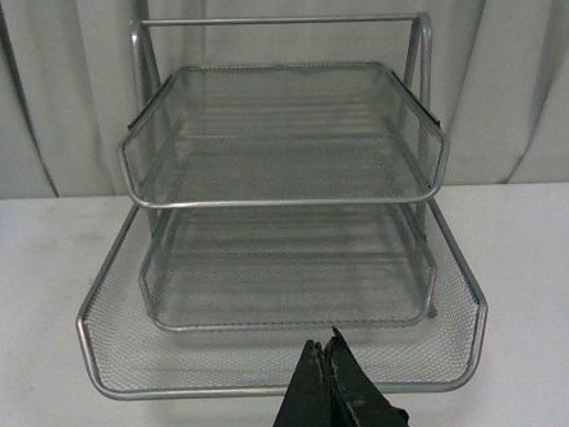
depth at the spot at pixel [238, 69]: 69.4 centimetres
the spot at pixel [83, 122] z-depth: 69.0 centimetres
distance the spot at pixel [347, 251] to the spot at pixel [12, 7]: 49.6 centimetres
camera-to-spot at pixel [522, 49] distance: 66.7 centimetres
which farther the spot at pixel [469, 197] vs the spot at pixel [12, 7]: the spot at pixel [469, 197]
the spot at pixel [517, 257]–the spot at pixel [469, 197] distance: 16.1 centimetres
